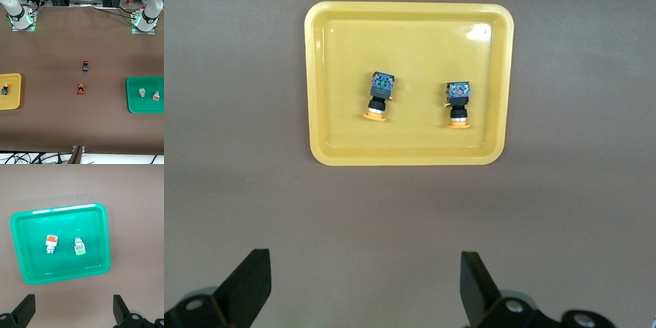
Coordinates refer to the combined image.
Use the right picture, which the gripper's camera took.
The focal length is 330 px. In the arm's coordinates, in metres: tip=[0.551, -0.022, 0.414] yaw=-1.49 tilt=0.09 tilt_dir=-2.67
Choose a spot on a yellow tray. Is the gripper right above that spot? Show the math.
Yellow tray: pixel (414, 38)
Going straight down, the gripper lands at: (373, 128)
Error right in the picture ≈ 0.071 m
Error up in the picture ≈ 0.151 m
Picture right, in the arm's axes = (cos(yaw), sin(yaw)) = (cos(-1.49), sin(-1.49)) = (0.081, -0.997)
Picture up, in the arm's axes = (-sin(yaw), cos(yaw)) = (0.997, 0.081)
Move = error right × picture right + error up × picture up = 0.071 × (0.081, -0.997) + 0.151 × (0.997, 0.081) = (0.156, -0.059) m
Goal = tip + move = (0.551, -0.022) + (0.156, -0.059) = (0.707, -0.081) m
Length of the move = √(0.156² + (-0.059)²) = 0.167 m
Lined up (within 0.02 m)? 0.167 ≥ 0.02, so no
